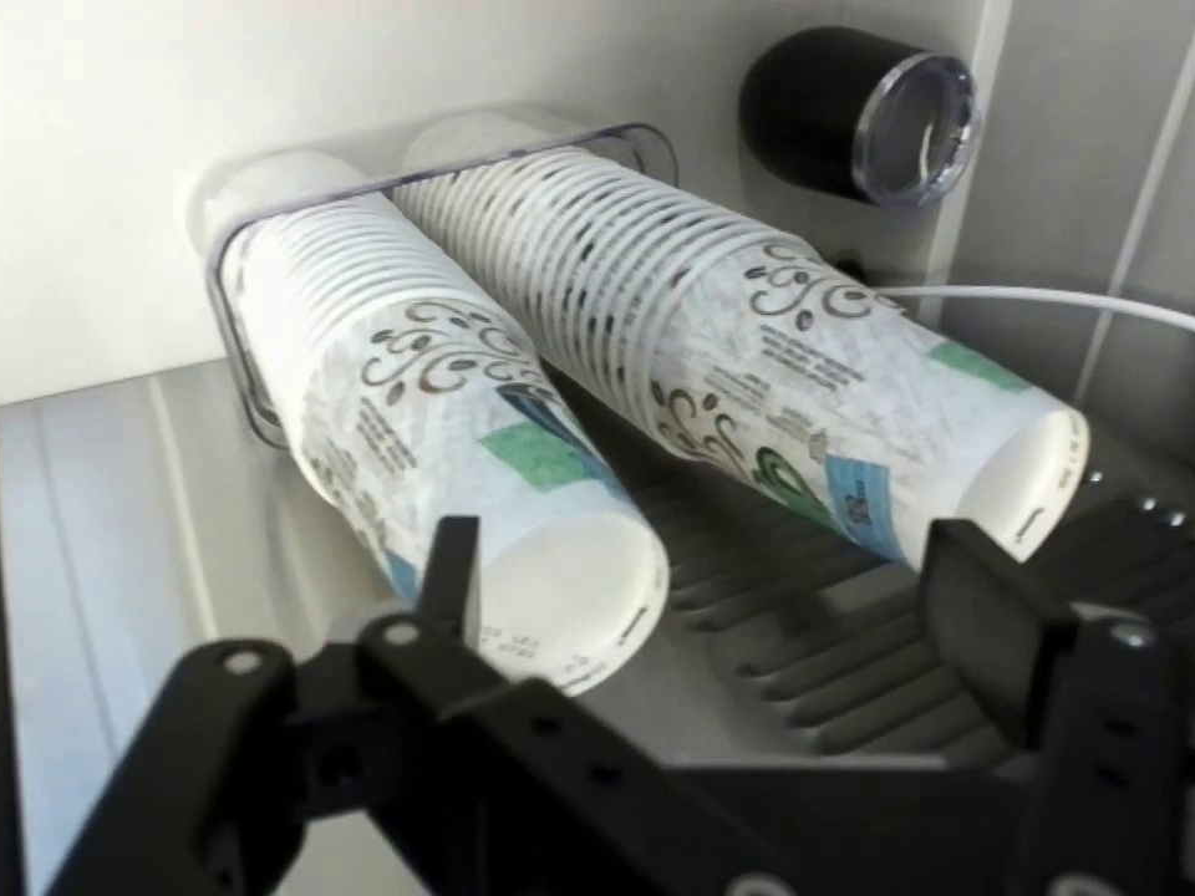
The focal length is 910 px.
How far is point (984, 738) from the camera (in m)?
0.273
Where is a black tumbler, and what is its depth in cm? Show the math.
Position in the image: (853, 117)
Opposite edges: (740, 87), (970, 144)
Size in pixels = √((970 − 740)² + (144 − 87)²) = 237 px
True size ≈ 13.0 cm
Distance from the camera = focal length × true size / size in pixels = 910 × 13.0 / 237 = 49.9 cm
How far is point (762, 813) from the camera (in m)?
0.088
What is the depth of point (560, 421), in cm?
24.6
